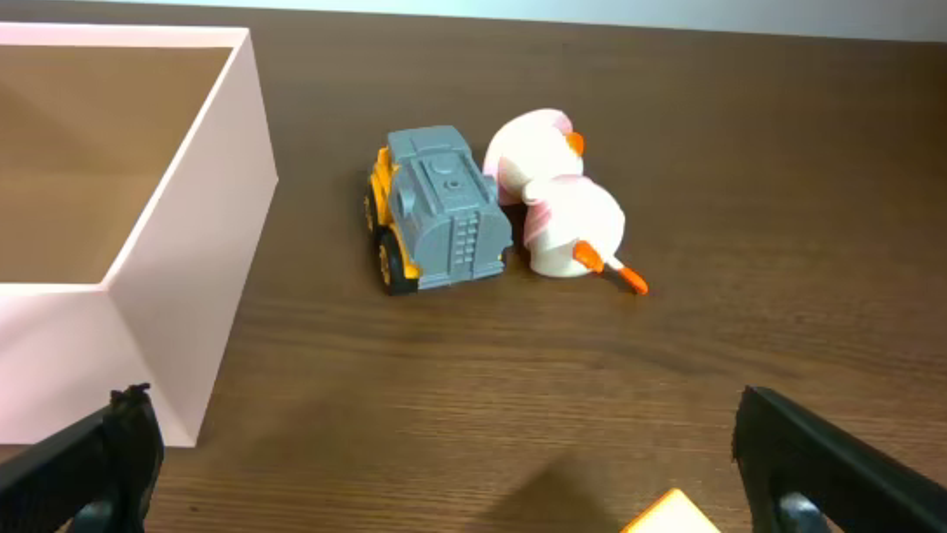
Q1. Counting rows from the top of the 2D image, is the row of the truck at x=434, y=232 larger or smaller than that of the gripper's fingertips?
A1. Smaller.

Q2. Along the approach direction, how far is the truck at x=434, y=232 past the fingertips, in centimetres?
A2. Roughly 15.9cm.

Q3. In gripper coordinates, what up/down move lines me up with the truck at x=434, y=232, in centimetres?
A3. 4.2cm down.

